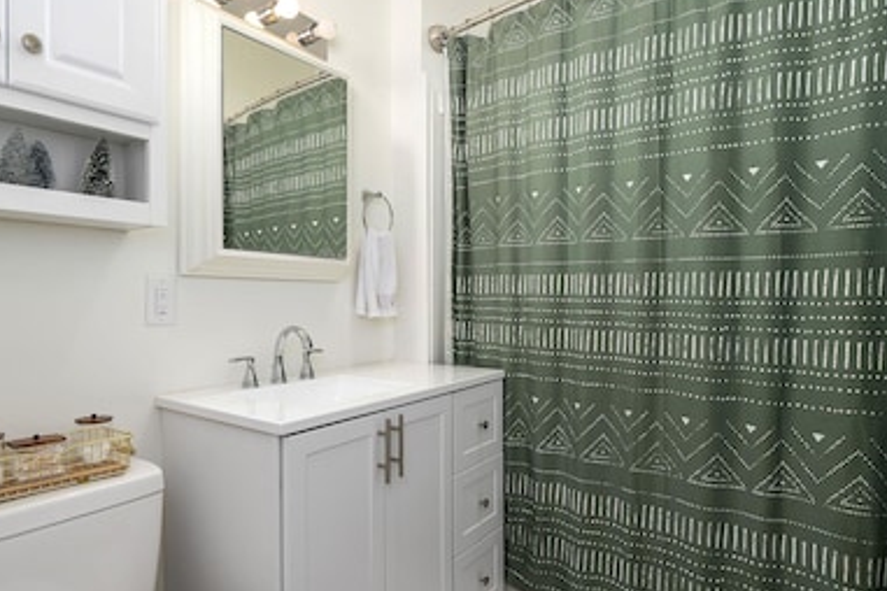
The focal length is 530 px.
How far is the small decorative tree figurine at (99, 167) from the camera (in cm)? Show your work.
Edges: (103, 138), (103, 197)
True size ≈ 13.0 cm
Size in pixels = 197 − 138 = 59 px
Depth = focal length × true size ÷ size in pixels = 530 × 13.0 ÷ 59 = 116.8 cm
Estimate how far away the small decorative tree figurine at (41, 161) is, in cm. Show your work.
Edges: (40, 140), (40, 188)
True size ≈ 9.8 cm
Size in pixels = 188 − 140 = 48 px
Depth = focal length × true size ÷ size in pixels = 530 × 9.8 ÷ 48 = 108.2 cm
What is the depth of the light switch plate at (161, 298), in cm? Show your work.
Edges: (160, 276), (159, 325)
True size ≈ 12.9 cm
Size in pixels = √((160 − 159)² + (325 − 276)²) = 49 px
Depth = focal length × true size ÷ size in pixels = 530 × 12.9 ÷ 49 = 139.5 cm
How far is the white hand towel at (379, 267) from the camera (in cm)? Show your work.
Edges: (376, 228), (375, 318)
True size ≈ 32.1 cm
Size in pixels = √((376 − 375)² + (318 − 228)²) = 90 px
Depth = focal length × true size ÷ size in pixels = 530 × 32.1 ÷ 90 = 189.0 cm
